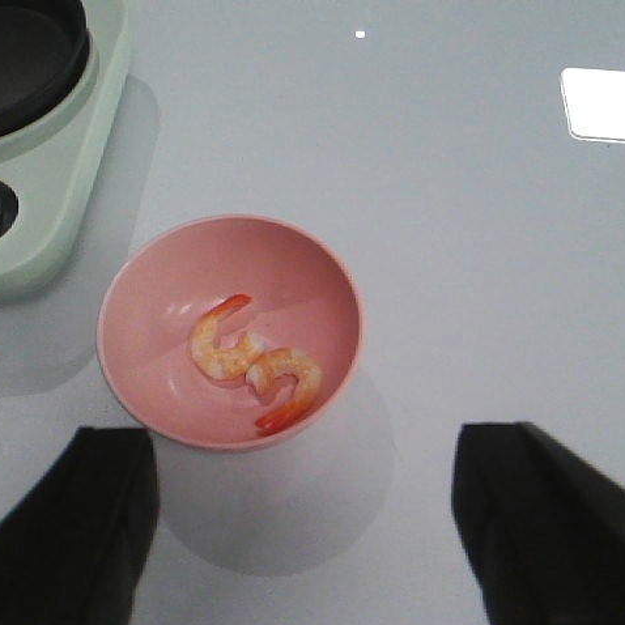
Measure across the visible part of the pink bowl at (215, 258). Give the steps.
Real size ≈ 13.3 cm
Edges: (97, 332), (361, 332)
Size in pixels = 361 - 97 = 264 px
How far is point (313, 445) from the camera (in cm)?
35.9
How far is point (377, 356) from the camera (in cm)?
38.7
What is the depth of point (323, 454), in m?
0.356
